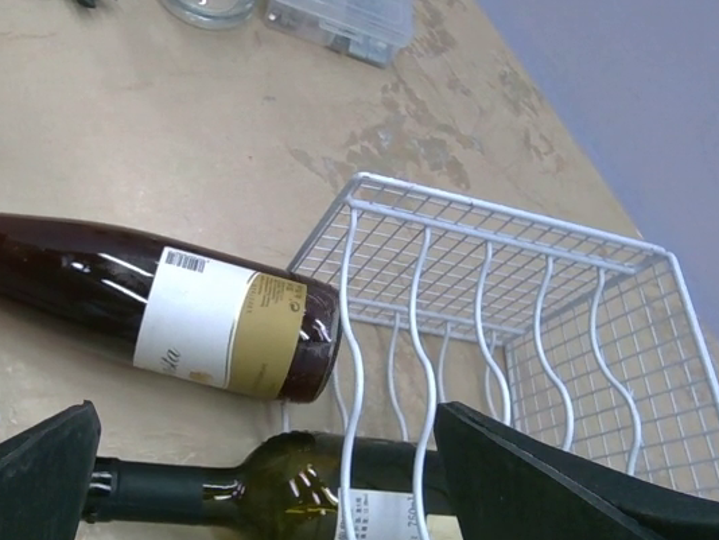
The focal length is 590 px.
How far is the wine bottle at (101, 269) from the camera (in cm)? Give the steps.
Real span ≈ 5.8 cm
Edges: (85, 333), (112, 227)
Apparent span = √((112 − 85)² + (333 − 227)²) = 109 px
Depth = focal length × real span ÷ apparent span = 590 × 5.8 ÷ 109 = 31.4 cm
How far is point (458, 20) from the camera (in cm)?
64.8
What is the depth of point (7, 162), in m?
0.39
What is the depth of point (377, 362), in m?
0.41
